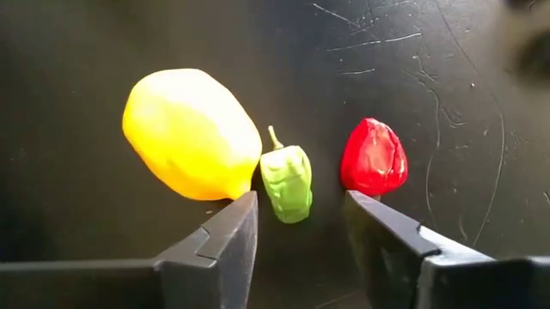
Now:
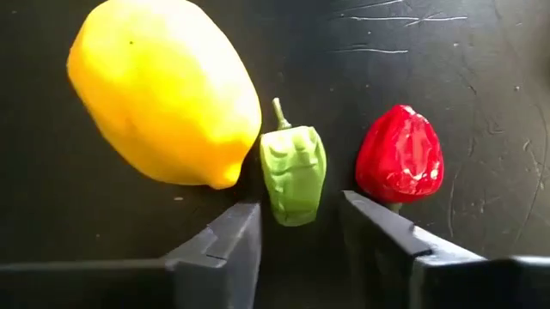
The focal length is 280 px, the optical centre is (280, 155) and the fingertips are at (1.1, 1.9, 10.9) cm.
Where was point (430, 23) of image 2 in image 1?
[391, 43]
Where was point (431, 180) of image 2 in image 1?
[398, 174]
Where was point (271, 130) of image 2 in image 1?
[268, 151]
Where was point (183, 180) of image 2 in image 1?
[210, 197]
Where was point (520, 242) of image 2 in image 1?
[491, 215]
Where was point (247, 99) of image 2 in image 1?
[248, 133]
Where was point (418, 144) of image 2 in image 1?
[383, 148]
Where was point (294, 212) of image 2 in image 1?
[290, 211]
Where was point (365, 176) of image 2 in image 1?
[347, 177]
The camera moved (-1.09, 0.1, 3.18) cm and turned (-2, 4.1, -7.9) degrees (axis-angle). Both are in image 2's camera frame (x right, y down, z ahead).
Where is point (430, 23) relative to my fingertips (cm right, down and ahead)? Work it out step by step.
Same point in image 1: (391, 43)
Lens distortion: small
With the camera's turn undone = (391, 43) rotated by (2, -4.1, 7.9) degrees = (384, 50)
Disparity in x = 384 - 430 = -46 px
Pixels from centre = 384 - 280 = 104 px
Depth = (focal length · move right - pixels from centre · move ahead) / disparity = (280 · (-1.09) - 104 · 3.18) / (-46) = (-305.2 - 330.72) / (-46) = -635.92 / (-46) = 13.8 cm
Right of the camera = (x - centre x) · depth / focal length = (430 - 280) · 13.8 / 280 = 7.4 cm
Down from the camera = (y - centre y) · depth / focal length = (23 - 155) · 13.8 / 280 = -6.5 cm
From the fingertips = (right, down, depth) - fingertips = (7.4, -6.5, 13.8) - (1.1, 1.9, 10.9) = (6.3, -8.4, 2.9) cm
Between the fingers? no
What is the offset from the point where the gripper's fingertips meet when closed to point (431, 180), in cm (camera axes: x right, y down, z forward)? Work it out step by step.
Same point in image 1: (398, 174)
Lens distortion: small
With the camera's turn undone = (398, 174) rotated by (2, -4.1, 7.9) degrees = (372, 178)
Disparity in x = 372 - 431 = -59 px
Pixels from centre = 372 - 280 = 92 px
Depth = (focal length · move right - pixels from centre · move ahead) / disparity = (280 · (-1.09) - 92 · 3.18) / (-59) = (-305.2 - 292.56) / (-59) = -597.76 / (-59) = 10.1 cm
Right of the camera = (x - centre x) · depth / focal length = (431 - 280) · 10.1 / 280 = 5.4 cm
Down from the camera = (y - centre y) · depth / focal length = (180 - 155) · 10.1 / 280 = 0.9 cm
From the fingertips = (right, down, depth) - fingertips = (5.4, 0.9, 10.1) - (1.1, 1.9, 10.9) = (4.3, -1.0, -0.8) cm
Between the fingers? maybe
